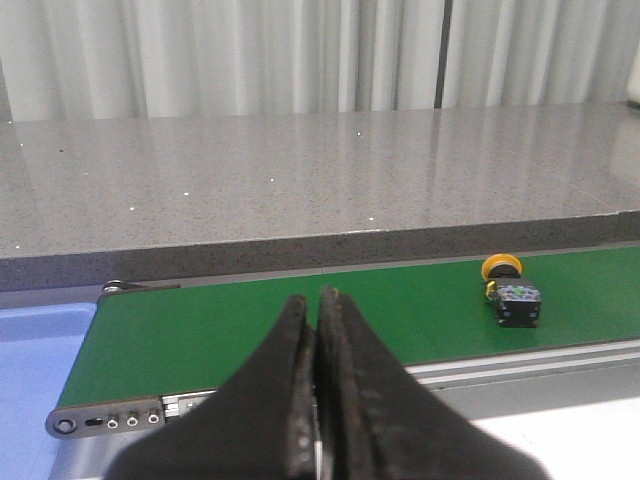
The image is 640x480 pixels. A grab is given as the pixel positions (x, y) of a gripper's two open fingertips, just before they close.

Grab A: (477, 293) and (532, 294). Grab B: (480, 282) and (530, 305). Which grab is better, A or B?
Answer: A

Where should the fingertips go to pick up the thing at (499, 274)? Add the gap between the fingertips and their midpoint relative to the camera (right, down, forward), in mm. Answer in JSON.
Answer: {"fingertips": [[471, 305], [536, 279]], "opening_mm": 89, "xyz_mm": [180, 72, 481]}

